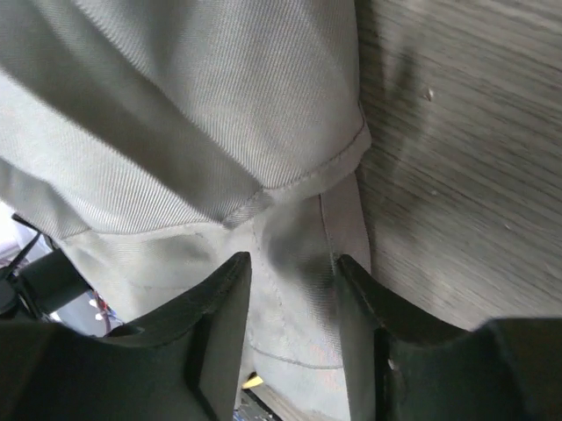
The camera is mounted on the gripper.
- the point at <527, 138> range from camera: 107 mm
- the point at <364, 237> / the point at <527, 138> distance: 71 mm
- line length the point at <555, 183> to the point at <384, 145>: 55 mm
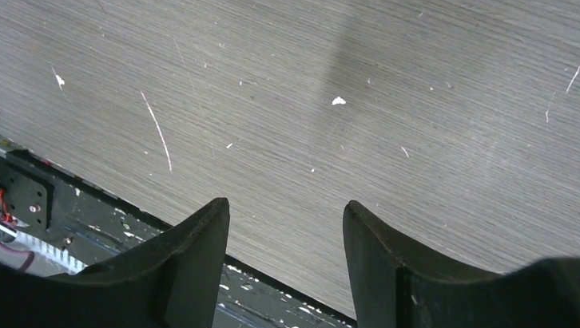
- the point at <164, 291> range from camera: 74 mm
- the point at <3, 133> / the point at <185, 209> distance: 242 mm
- line length the point at <244, 29> to the point at <385, 287>: 241 mm
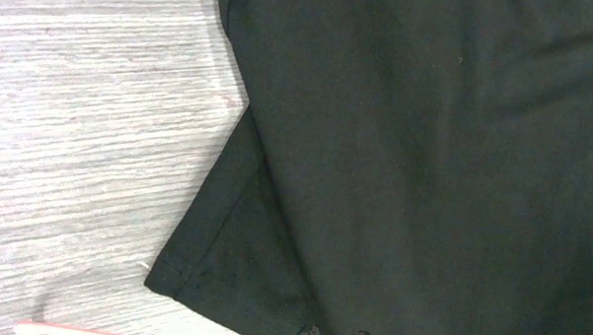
- the point at <537, 150> range from camera: 264 mm
- the point at <380, 167> / the point at <410, 233> distance: 51 mm
- line length the point at <537, 150> to the point at <107, 273>: 267 mm
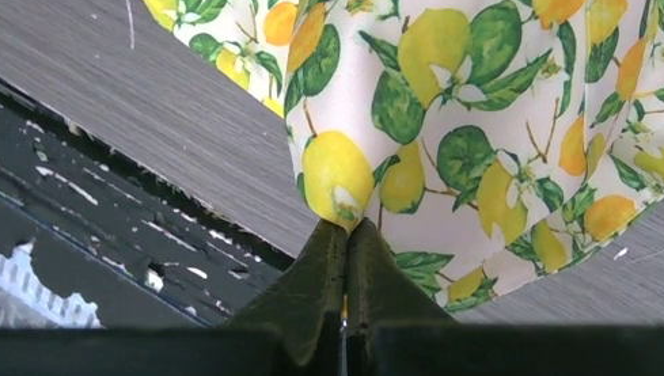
- the point at <641, 111> range from camera: 220 mm
- the point at <641, 111> / the point at <185, 207> distance: 254 mm
- line length the point at <79, 122> to the point at <422, 368>: 374 mm
